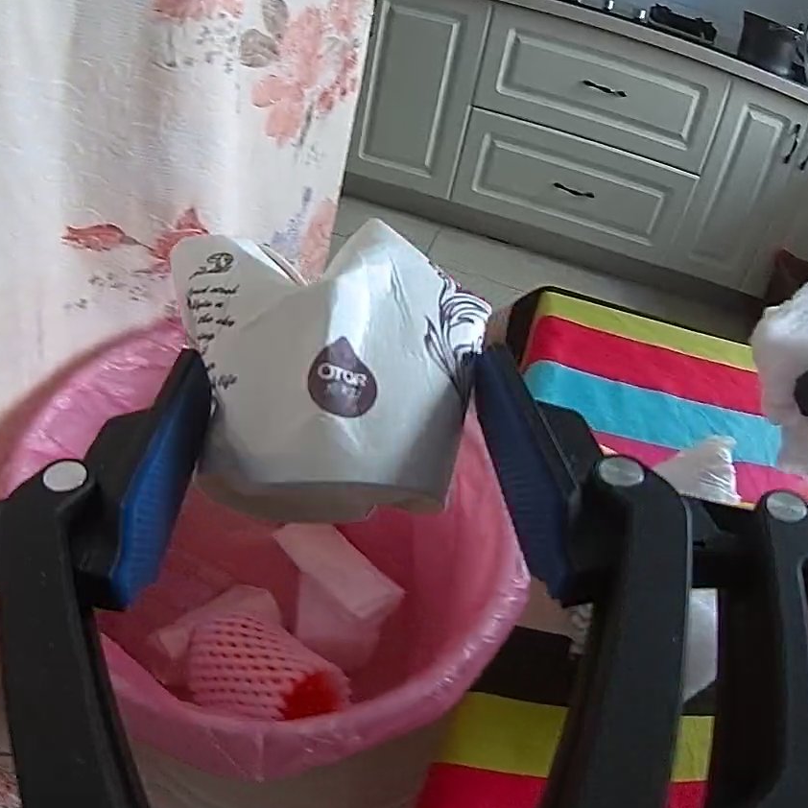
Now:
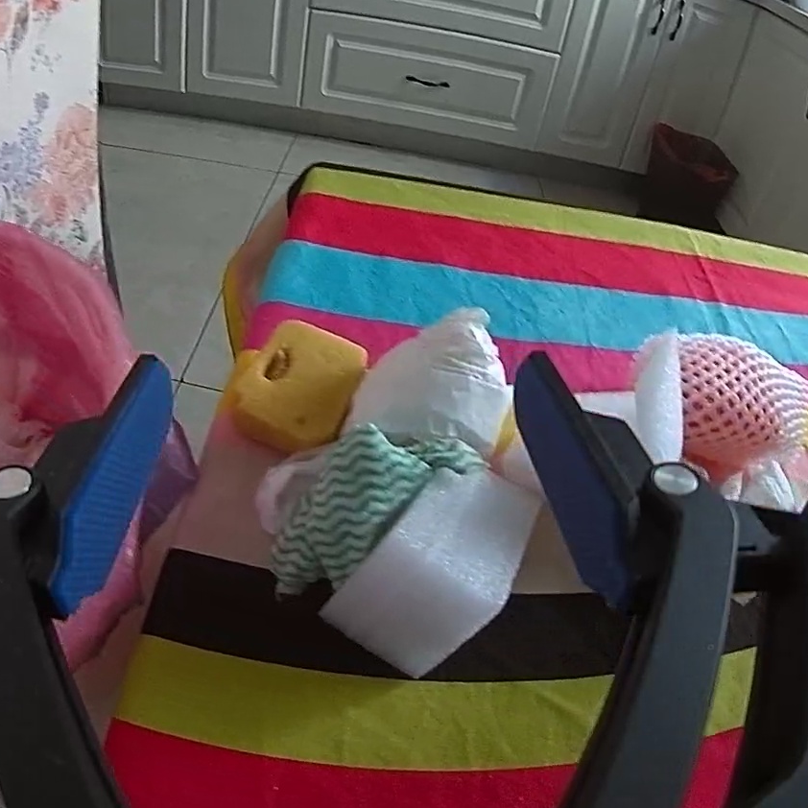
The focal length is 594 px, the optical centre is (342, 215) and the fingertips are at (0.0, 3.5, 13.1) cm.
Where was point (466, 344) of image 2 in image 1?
[721, 464]
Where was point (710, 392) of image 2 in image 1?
out of view
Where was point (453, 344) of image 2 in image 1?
[712, 462]
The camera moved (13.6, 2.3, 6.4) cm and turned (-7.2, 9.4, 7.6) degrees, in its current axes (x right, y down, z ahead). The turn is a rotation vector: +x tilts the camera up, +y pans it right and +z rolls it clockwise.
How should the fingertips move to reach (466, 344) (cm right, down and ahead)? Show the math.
In image 1: (721, 464)
Lens distortion: too large to triangulate
Depth ~ 26.7 cm
Right of the camera ~ 5.8 cm
Down from the camera ~ 6.0 cm
From the fingertips = (right, down, depth) - fingertips = (5.8, 6.0, 26.7) - (0.0, 3.5, 13.1) = (5.8, 2.5, 13.6) cm
If I closed now, would that point be between the fingertips? no
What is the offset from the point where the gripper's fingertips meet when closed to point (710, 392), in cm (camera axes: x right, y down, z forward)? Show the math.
In image 1: out of view, so can't triangulate
Depth ~ 26.3 cm
Right of the camera ~ 19.7 cm
Down from the camera ~ 9.4 cm
From the fingertips = (right, down, depth) - fingertips = (19.7, 9.4, 26.3) - (0.0, 3.5, 13.1) = (19.7, 5.9, 13.2) cm
If I closed now, would that point be between the fingertips? no
